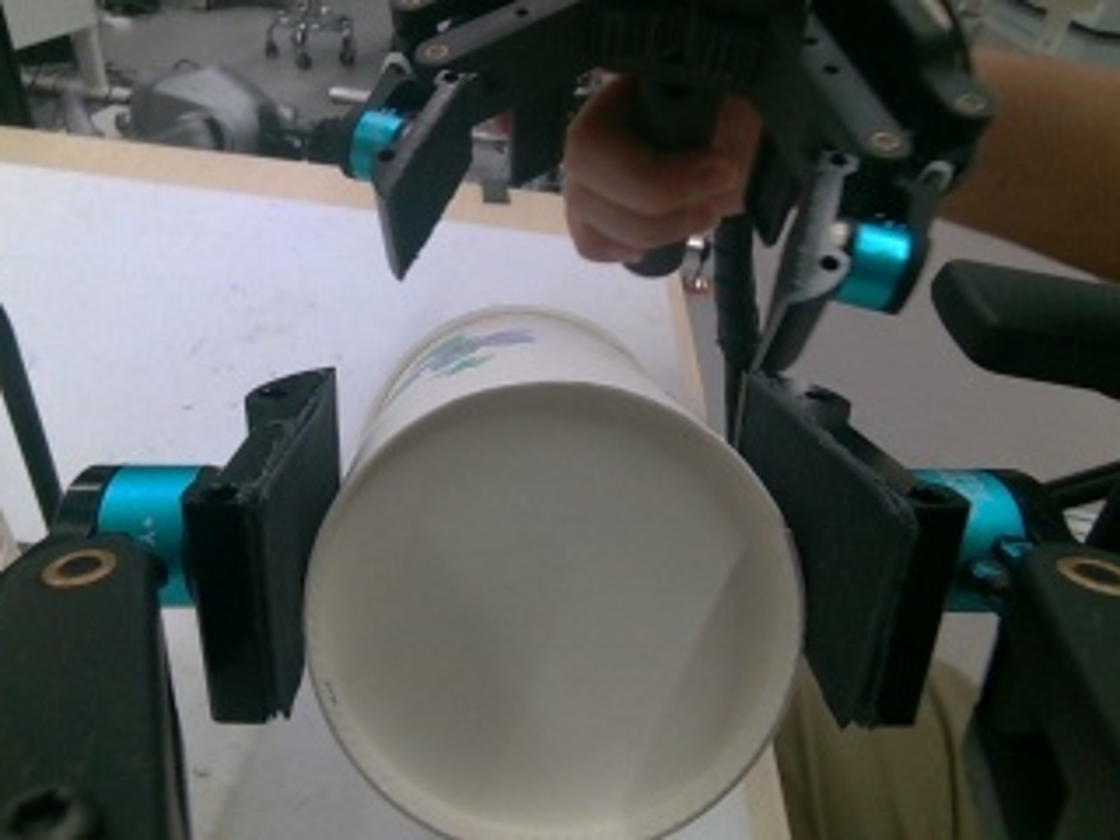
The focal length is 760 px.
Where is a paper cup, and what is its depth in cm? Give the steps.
Pixel: (554, 610)
Opposite edges: (375, 781), (705, 428)
Span in pixels = sqrt((705 - 375)^2 + (781 - 428)^2) = 483 px
Actual span: about 5.1 cm
Depth = focal length * actual span / span in pixels = 760 * 5.1 / 483 = 8.0 cm
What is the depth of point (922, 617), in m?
0.071
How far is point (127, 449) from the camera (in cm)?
30.9
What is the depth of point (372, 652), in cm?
8.0
